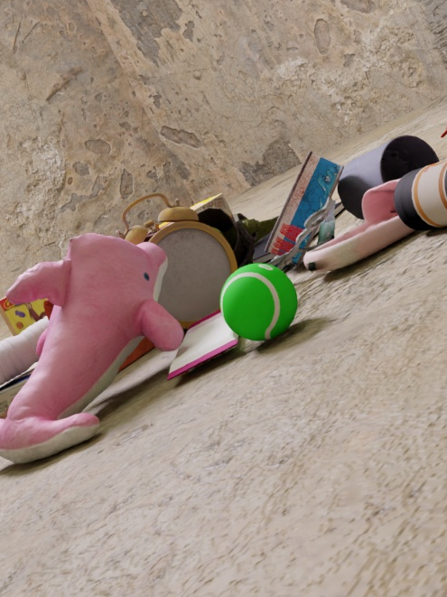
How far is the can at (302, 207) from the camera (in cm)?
97.0
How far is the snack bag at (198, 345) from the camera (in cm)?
79.8
